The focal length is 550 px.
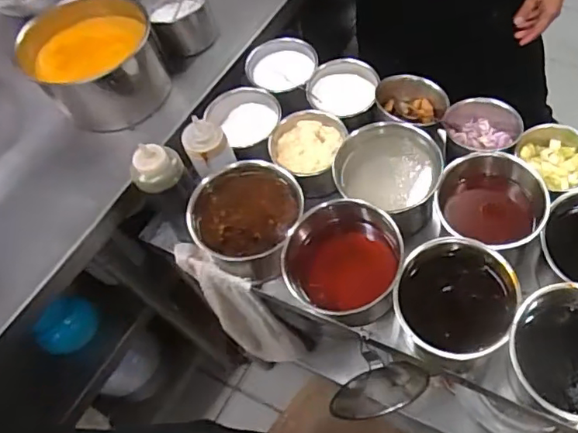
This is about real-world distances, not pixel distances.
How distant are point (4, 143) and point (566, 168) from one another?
886mm

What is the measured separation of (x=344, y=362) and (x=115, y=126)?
714mm

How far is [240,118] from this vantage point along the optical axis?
0.960 metres

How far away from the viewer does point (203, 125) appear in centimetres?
79.8

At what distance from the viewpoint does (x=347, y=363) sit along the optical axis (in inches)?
50.70

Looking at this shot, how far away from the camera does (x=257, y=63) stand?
93.0 cm

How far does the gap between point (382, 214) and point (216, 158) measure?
252 millimetres

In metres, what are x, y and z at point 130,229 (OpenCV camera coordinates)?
(-0.274, 0.020, 1.080)

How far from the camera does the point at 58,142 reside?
96.4 cm

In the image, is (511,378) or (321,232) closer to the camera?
(511,378)

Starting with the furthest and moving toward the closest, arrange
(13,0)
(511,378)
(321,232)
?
(13,0)
(321,232)
(511,378)

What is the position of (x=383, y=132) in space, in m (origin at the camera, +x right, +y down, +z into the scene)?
(0.145, -0.128, 0.819)

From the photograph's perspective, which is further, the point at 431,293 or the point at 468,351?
the point at 431,293

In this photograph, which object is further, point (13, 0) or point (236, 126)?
point (13, 0)

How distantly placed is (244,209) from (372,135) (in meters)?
0.218

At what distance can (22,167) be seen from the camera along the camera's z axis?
970mm

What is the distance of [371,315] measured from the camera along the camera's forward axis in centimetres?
78.6

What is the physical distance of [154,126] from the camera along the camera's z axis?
0.949 m

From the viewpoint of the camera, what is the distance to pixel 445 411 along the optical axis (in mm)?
1262

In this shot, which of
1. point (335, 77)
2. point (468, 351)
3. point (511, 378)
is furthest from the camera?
point (335, 77)

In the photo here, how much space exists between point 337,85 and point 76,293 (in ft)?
2.006

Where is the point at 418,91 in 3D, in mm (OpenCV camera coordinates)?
(215, -208, 879)

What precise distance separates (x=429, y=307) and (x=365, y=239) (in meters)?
0.148
